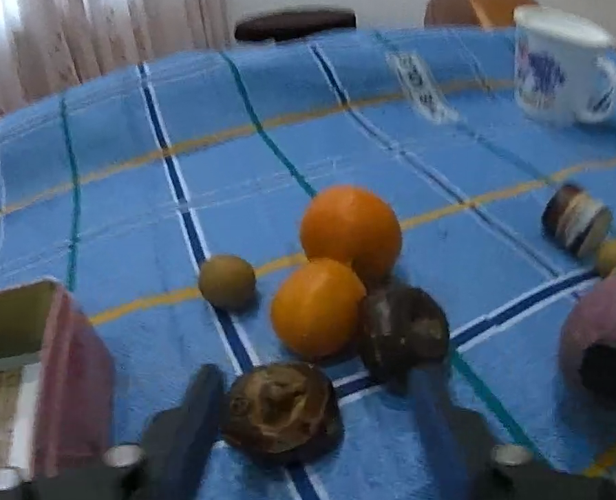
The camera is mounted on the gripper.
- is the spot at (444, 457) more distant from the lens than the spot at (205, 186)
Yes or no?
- no
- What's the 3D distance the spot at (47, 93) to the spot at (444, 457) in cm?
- 144.3 cm
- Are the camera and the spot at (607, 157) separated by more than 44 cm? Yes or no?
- no
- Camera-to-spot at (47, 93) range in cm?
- 109.7 cm
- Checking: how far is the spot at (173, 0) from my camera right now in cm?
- 169.1 cm
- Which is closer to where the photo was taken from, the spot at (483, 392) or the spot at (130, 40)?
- the spot at (483, 392)
